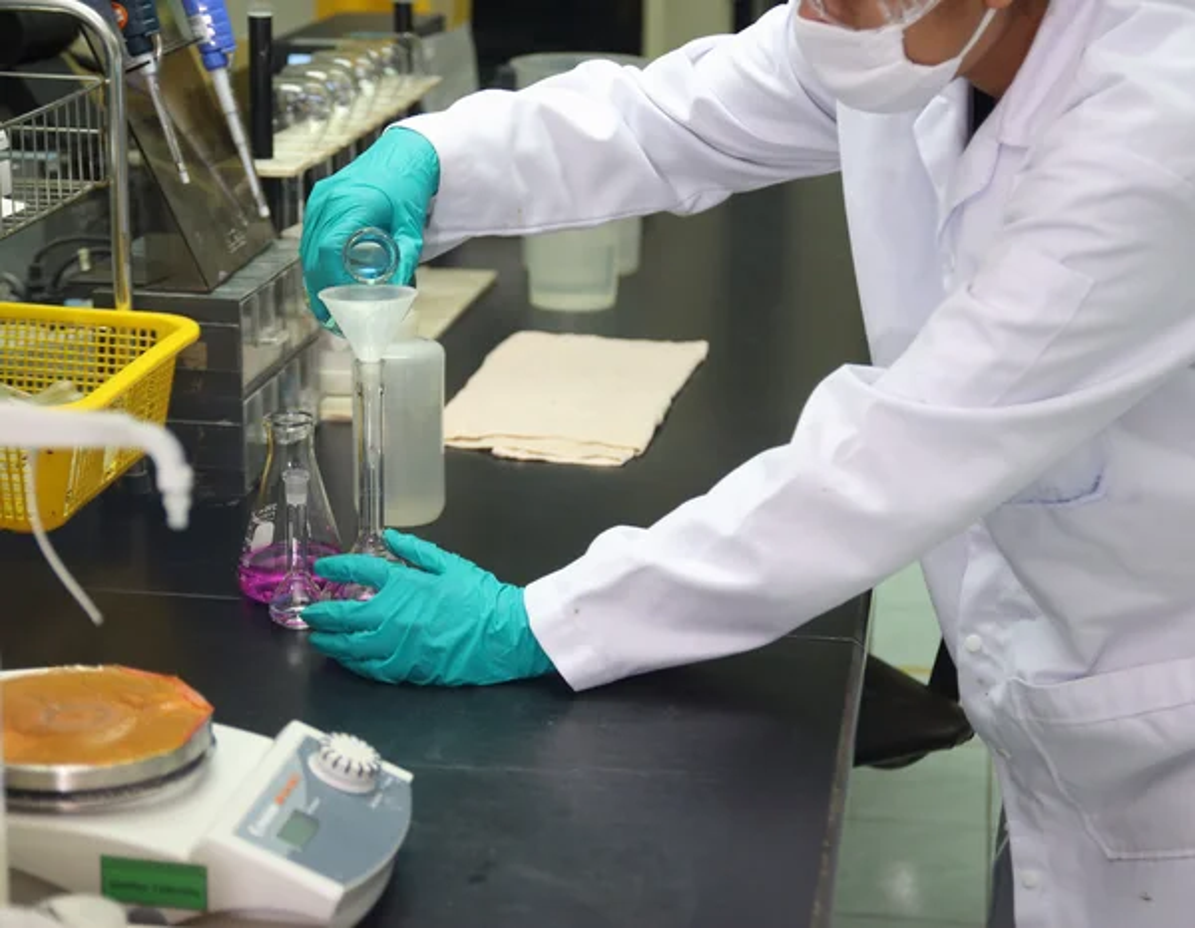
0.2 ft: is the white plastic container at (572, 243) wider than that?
Yes
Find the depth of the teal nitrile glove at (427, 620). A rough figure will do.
6 ft
